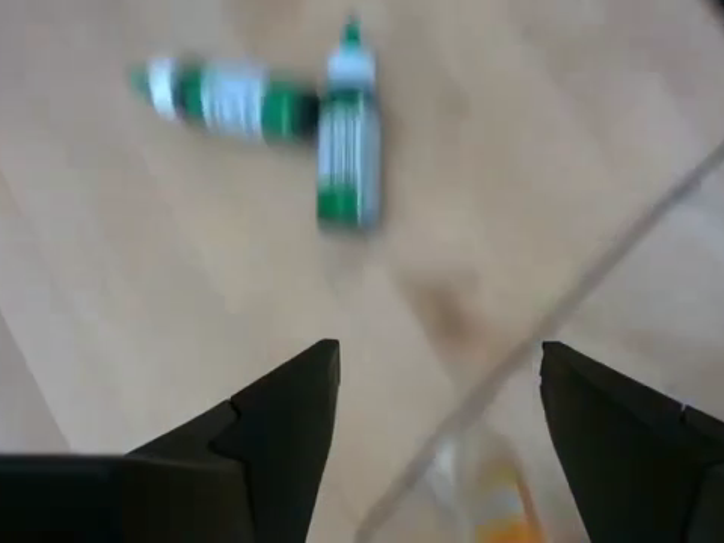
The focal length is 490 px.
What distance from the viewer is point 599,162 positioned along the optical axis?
0.268 meters

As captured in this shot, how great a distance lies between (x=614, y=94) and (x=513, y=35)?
0.222ft

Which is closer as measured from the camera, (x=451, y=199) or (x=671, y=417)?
(x=671, y=417)

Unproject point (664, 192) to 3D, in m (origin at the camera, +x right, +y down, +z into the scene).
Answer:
(0.168, -0.044, 0.260)

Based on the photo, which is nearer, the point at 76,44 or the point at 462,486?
the point at 462,486

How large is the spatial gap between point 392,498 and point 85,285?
0.238m

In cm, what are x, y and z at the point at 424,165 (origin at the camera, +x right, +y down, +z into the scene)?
(3.7, -6.3, 28.8)

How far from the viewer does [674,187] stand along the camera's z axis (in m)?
0.259

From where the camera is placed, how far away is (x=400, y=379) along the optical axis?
0.284 metres

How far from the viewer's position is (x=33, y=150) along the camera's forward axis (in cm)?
34.1

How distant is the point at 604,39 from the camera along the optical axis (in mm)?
272

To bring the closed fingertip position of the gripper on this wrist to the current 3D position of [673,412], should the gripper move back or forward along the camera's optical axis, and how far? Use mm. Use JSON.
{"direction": "back", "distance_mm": 40}

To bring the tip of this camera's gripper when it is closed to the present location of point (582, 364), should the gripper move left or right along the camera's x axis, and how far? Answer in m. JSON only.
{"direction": "right", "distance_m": 0.024}

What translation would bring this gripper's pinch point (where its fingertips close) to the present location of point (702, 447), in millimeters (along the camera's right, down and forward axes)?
(26, 2, -50)

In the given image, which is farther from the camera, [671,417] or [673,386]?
[673,386]

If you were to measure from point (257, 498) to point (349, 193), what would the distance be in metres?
0.211

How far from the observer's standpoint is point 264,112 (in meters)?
0.273

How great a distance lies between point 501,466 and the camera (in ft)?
0.884

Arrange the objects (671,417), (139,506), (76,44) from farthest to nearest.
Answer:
1. (76,44)
2. (671,417)
3. (139,506)

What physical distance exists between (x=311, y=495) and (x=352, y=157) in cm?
20.3

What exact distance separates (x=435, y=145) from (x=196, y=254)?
0.532ft

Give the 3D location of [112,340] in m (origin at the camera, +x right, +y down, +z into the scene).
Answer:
(-0.160, 0.044, 0.322)

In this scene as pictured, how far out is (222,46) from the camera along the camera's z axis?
12.53 inches

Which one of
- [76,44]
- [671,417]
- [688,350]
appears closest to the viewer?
[671,417]

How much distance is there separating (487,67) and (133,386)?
294 mm

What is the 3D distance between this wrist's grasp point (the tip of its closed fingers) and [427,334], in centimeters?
17.6

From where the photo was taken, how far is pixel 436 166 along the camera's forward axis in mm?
286
